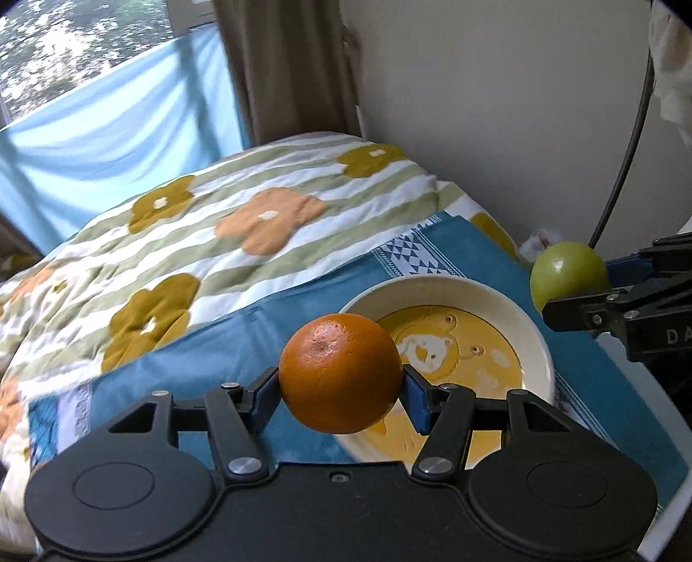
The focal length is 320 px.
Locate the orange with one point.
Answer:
(341, 373)

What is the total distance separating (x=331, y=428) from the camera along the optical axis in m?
0.127

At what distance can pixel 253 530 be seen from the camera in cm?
4.4

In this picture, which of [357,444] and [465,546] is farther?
[357,444]

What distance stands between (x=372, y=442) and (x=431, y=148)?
107.7 cm

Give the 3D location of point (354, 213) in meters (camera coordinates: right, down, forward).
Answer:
(0.033, -0.215, 0.781)

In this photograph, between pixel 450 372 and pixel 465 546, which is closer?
pixel 465 546

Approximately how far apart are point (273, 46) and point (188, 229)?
847 millimetres

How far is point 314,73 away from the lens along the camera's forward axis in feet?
3.764

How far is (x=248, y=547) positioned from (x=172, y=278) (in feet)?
2.471

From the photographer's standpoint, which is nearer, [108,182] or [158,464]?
[158,464]

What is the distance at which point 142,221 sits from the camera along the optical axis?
2.983 ft

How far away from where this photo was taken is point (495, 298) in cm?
28.5

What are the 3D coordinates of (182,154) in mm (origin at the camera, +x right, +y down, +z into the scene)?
(-734, -675, 1259)

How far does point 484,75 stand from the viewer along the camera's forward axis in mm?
664

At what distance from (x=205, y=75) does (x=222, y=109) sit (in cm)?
19.3

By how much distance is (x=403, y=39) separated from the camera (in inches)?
32.23

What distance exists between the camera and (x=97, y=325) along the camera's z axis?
24.93 inches
